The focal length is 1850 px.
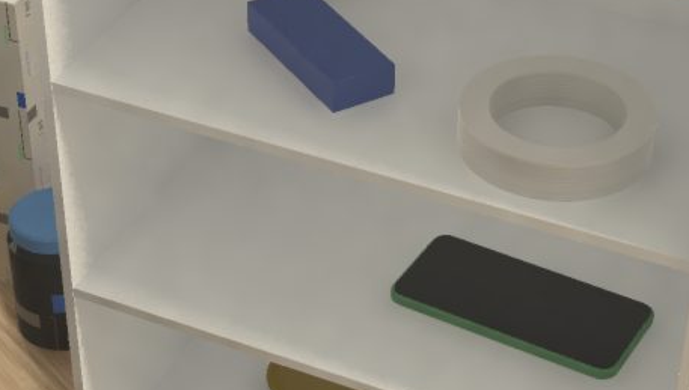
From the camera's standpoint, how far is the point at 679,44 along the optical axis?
44.35 inches

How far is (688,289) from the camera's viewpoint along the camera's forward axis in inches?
46.80

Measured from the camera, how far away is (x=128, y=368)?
4.245ft

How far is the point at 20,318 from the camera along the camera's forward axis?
137.6 cm

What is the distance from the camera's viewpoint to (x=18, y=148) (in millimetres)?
1354

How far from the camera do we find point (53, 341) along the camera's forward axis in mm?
1369
